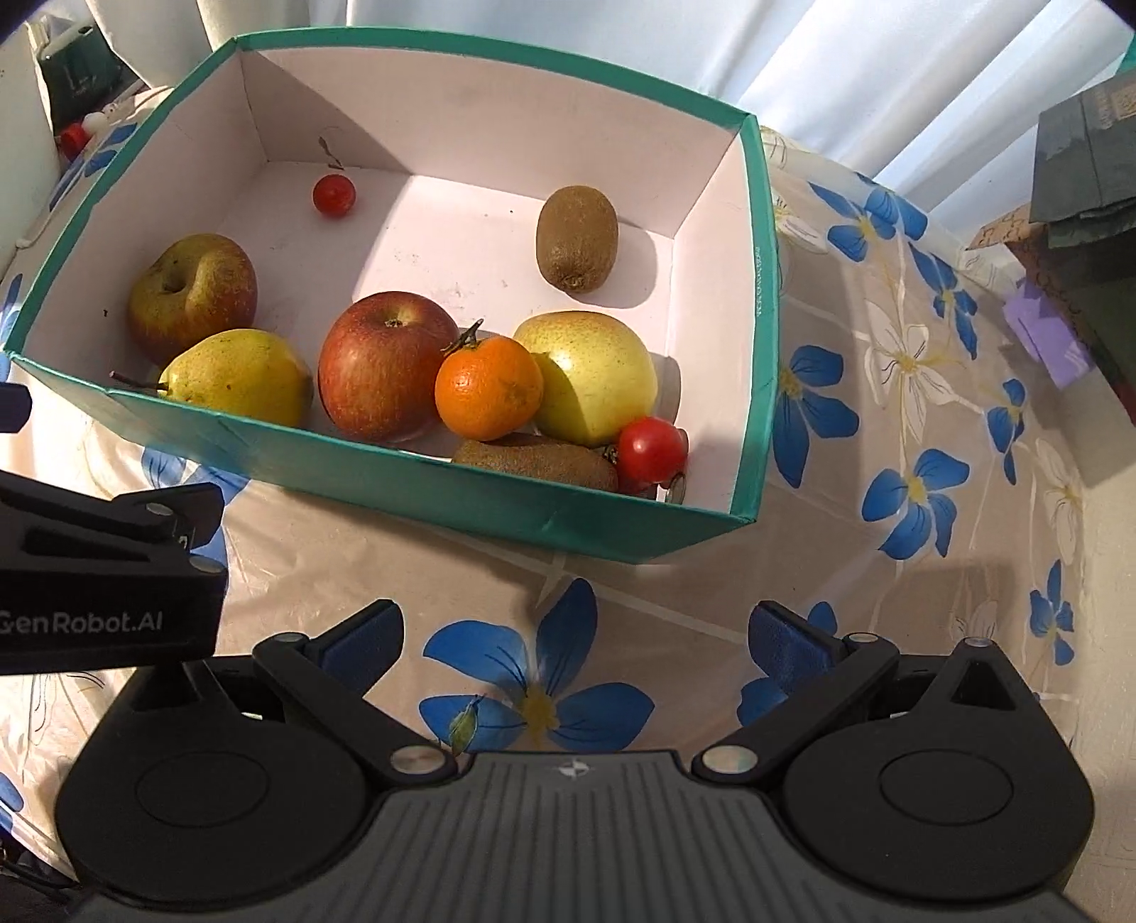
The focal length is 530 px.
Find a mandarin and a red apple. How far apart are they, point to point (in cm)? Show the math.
Mandarin: at (489, 387), depth ≈ 18.1 cm
Red apple: at (383, 362), depth ≈ 18.7 cm
Difference across the image ≈ 4.4 cm
Depth difference = 18.7 - 18.1 = 0.6 cm
Total distance = sqrt(difference across the image^2 + depth difference^2) = sqrt(4.4^2 + 0.6^2) = 4.4 cm
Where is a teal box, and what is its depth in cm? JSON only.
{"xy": [764, 283], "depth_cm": 17.8}
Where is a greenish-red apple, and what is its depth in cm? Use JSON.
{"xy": [191, 295], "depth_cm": 17.6}
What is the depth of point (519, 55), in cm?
19.1
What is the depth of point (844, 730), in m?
0.057
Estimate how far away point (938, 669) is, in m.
0.073
